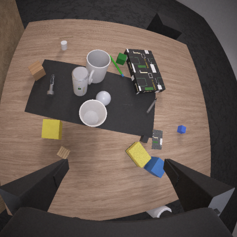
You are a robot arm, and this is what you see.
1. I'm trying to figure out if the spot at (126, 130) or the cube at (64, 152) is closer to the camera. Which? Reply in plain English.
The cube at (64, 152), I think.
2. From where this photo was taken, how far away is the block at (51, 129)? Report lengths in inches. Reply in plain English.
It's about 14.2 inches away.
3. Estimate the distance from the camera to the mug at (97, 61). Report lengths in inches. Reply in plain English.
18.6 inches or so.
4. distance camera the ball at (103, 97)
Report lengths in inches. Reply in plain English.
Roughly 17.2 inches.
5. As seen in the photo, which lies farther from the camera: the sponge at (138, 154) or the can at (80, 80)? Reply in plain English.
The sponge, by depth.
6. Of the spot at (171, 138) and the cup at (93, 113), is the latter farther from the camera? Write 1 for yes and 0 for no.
0
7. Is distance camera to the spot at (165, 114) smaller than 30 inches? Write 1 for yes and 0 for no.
1
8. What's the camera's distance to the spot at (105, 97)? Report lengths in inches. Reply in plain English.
I'd say 17.3 inches.
